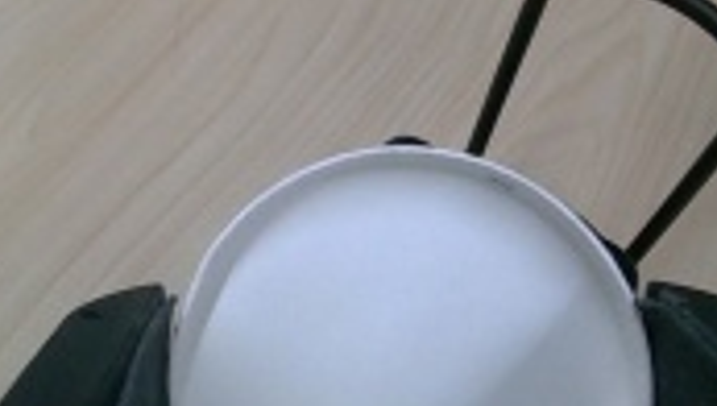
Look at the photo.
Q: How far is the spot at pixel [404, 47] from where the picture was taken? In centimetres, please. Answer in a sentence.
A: The spot at pixel [404, 47] has a depth from the camera of 39.7 centimetres.
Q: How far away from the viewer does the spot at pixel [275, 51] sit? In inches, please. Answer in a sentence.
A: Seen from the camera, the spot at pixel [275, 51] lies at a depth of 15.3 inches.
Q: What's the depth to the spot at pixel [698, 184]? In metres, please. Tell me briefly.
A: The spot at pixel [698, 184] sits 0.273 metres from the camera.
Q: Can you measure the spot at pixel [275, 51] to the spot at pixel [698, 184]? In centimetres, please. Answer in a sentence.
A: As the crow flies, the spot at pixel [275, 51] to the spot at pixel [698, 184] is 18.8 centimetres.
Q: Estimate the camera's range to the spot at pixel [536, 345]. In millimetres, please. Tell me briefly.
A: The spot at pixel [536, 345] sits 93 millimetres from the camera.
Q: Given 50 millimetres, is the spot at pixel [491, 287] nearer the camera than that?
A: No
